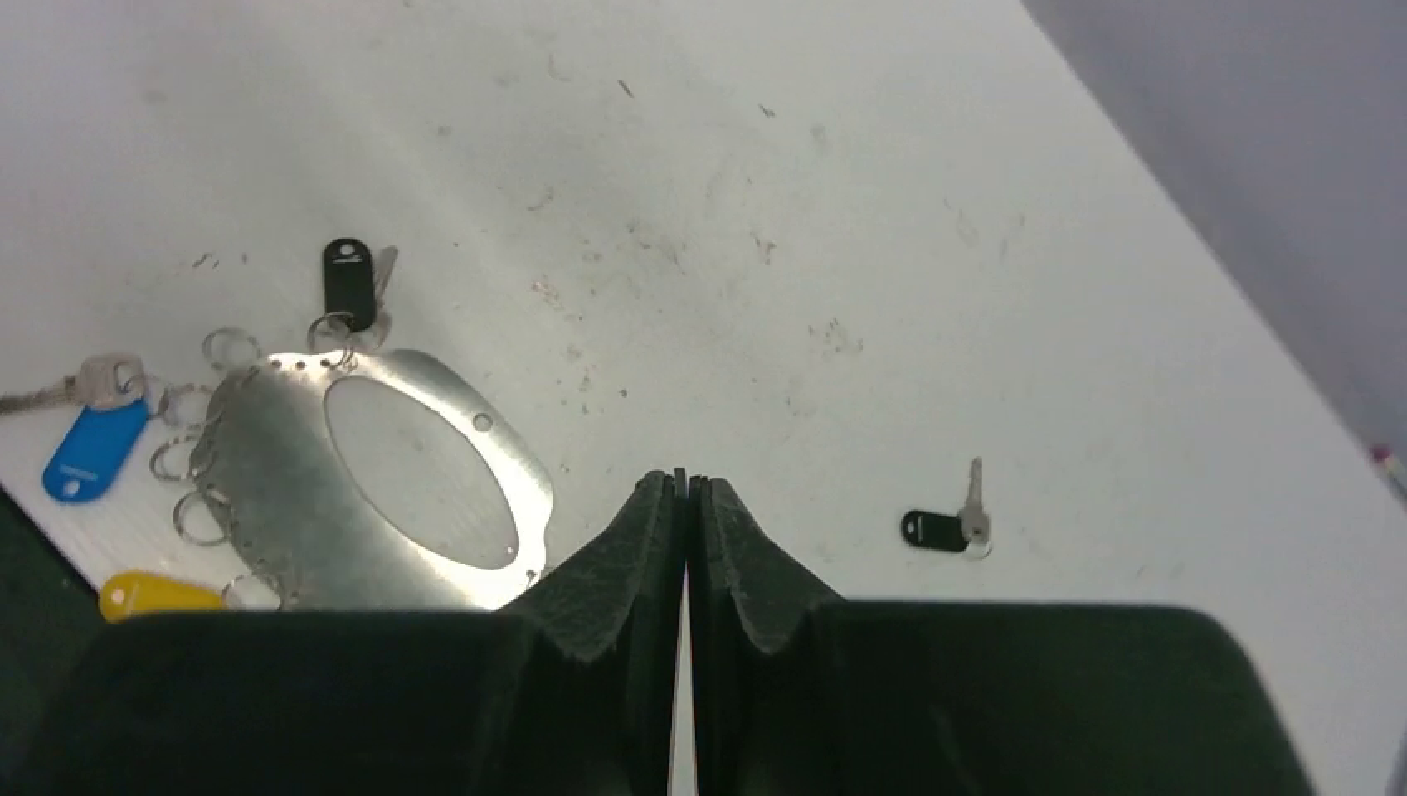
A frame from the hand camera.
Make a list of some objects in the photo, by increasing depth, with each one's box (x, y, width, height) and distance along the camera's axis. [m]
- yellow key tag: [100, 572, 126, 50]; 0.280 m
- key with blue tag: [0, 353, 149, 149]; 0.296 m
- silver metal plate: [192, 350, 361, 259]; 0.310 m
- key with black tag: [322, 239, 56, 94]; 0.340 m

